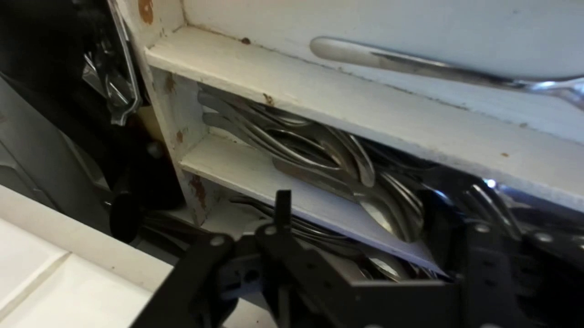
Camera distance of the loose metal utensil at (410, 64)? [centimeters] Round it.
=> ~16 centimeters
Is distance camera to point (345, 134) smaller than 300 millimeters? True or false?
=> True
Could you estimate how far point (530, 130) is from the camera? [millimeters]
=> ~155 millimeters
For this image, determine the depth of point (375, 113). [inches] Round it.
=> ~6 inches
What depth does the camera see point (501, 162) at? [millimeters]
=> ~143 millimeters
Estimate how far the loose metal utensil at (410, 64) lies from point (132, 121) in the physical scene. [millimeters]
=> ~194 millimeters
